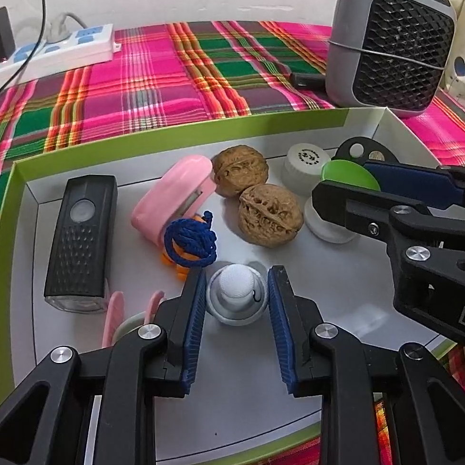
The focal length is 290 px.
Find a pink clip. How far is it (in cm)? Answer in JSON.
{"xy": [172, 201], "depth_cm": 12.8}
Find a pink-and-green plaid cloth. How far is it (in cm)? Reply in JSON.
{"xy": [150, 87], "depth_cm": 23.7}
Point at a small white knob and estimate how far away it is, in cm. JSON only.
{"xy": [236, 291], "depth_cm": 9.6}
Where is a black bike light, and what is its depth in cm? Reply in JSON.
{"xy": [80, 237], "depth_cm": 11.1}
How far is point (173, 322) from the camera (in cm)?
8.4
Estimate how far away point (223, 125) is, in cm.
15.1
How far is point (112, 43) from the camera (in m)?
0.283
